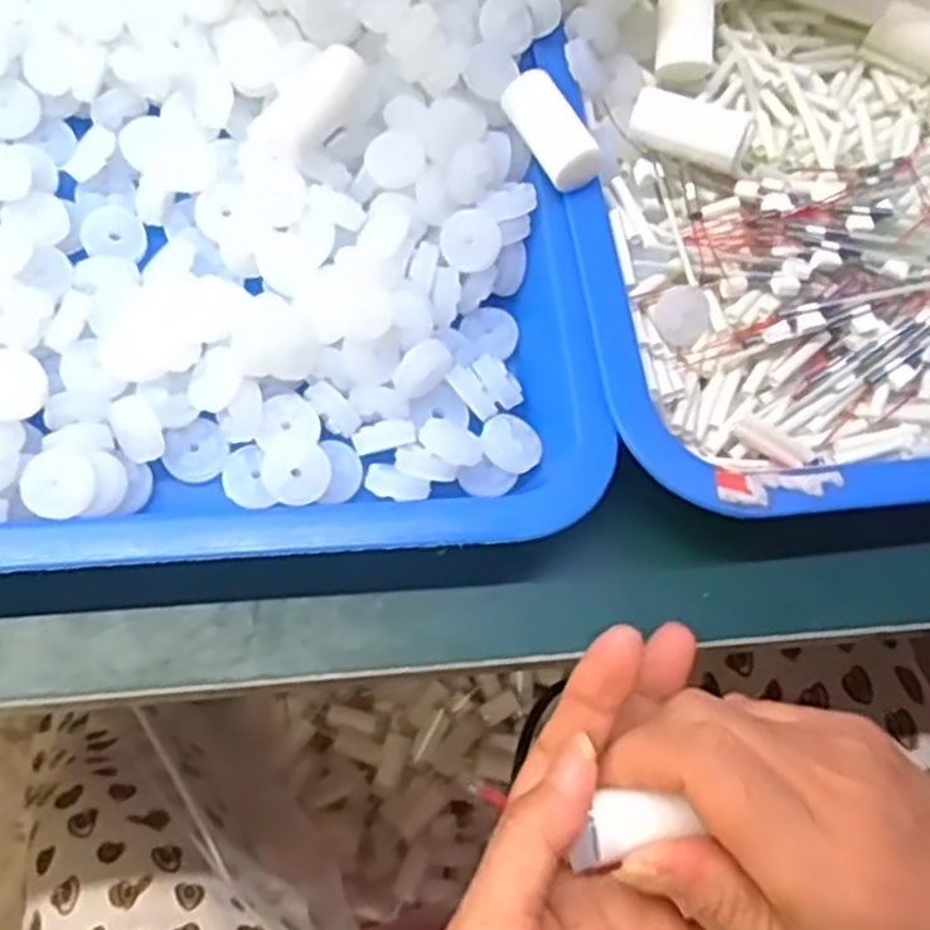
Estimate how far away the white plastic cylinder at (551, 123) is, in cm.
32.1
